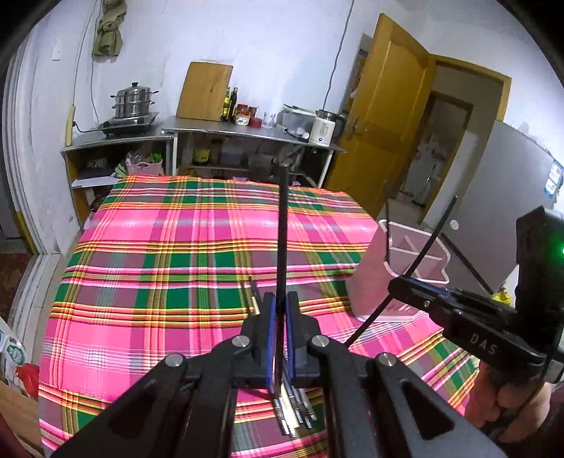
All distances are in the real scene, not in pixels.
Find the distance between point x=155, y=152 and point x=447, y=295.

My estimate is 1342 mm.

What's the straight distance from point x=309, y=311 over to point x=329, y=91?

roughly 1809 mm

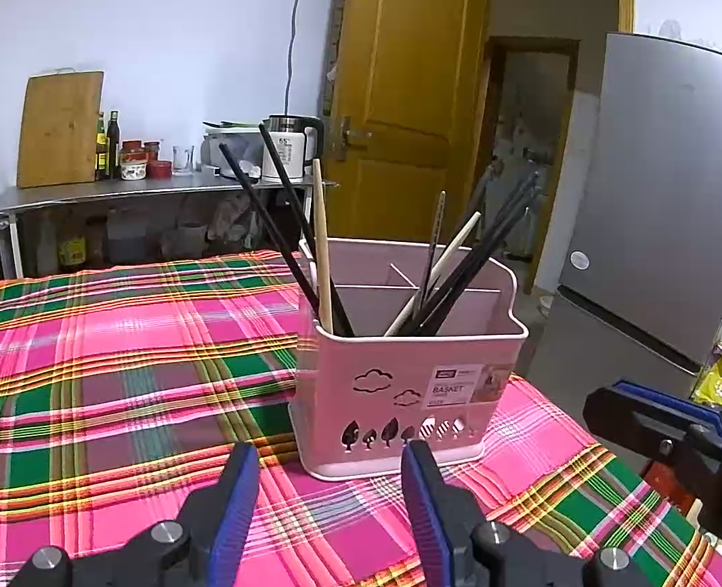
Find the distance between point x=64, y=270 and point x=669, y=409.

My estimate is 1648 mm.

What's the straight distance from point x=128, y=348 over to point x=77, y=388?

roughly 75 mm

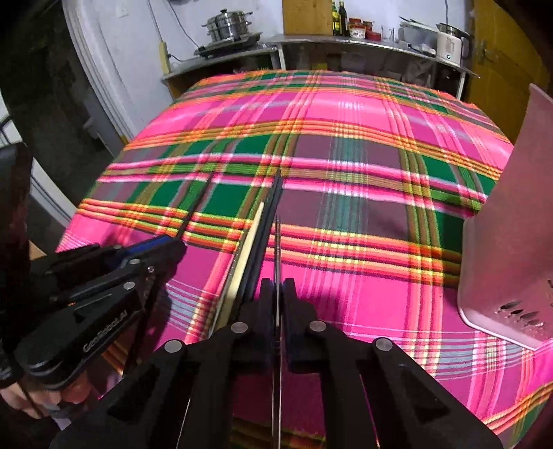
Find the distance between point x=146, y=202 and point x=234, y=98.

My estimate is 242 mm.

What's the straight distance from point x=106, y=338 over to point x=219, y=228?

roughly 118 mm

